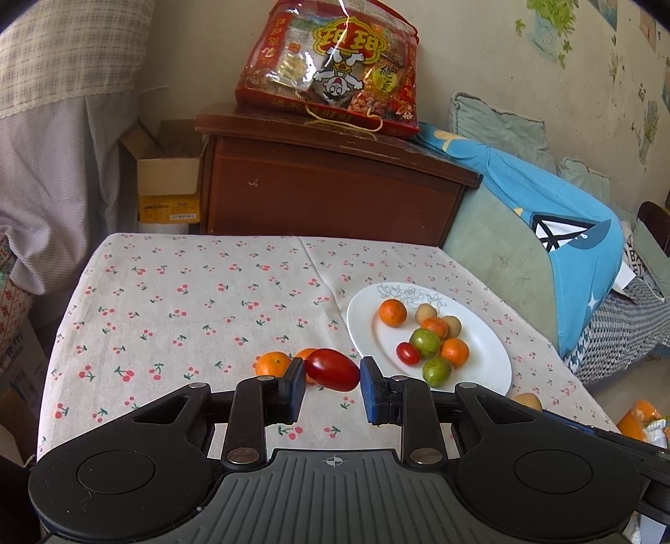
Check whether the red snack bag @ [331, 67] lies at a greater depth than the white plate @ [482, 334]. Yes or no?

Yes

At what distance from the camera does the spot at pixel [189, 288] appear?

31.3 centimetres

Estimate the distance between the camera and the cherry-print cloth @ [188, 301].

29.5 centimetres

